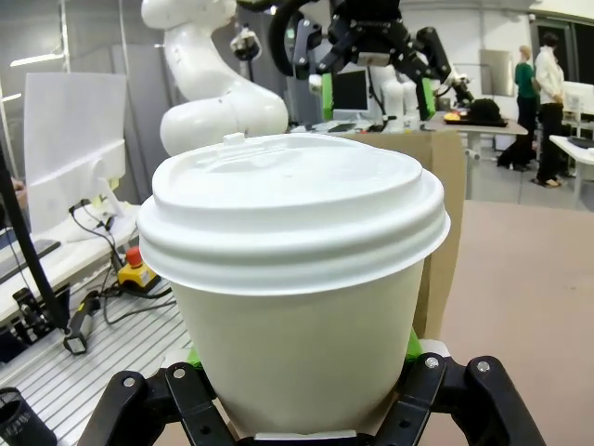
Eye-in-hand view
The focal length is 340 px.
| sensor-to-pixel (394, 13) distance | 27.8 cm |
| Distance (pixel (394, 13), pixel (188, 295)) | 33.0 cm |
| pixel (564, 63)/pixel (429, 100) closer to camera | pixel (429, 100) |
